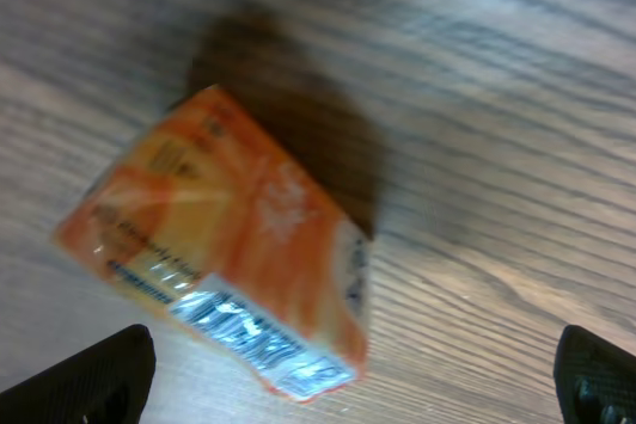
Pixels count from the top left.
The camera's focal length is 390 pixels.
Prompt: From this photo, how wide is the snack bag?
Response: 5.0 centimetres.

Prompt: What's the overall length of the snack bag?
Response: 7.4 centimetres.

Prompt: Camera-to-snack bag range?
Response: 7.9 centimetres.

